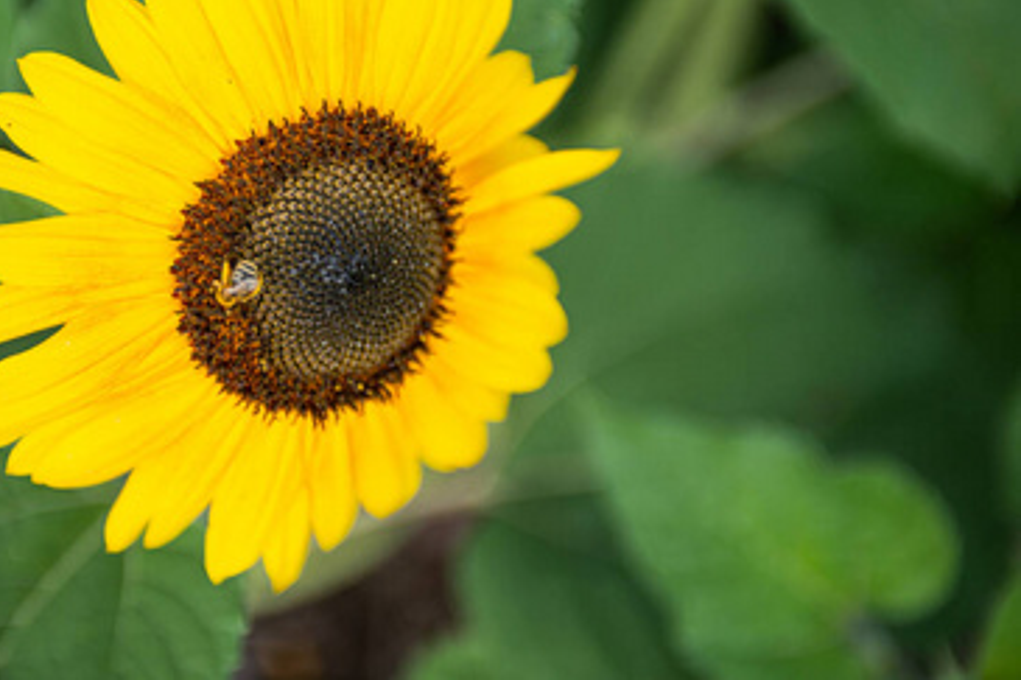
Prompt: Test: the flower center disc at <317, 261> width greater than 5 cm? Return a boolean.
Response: True

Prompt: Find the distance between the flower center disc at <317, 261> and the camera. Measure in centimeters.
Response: ~38.0 cm

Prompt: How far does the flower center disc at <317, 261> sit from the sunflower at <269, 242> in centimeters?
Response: ~1.1 cm

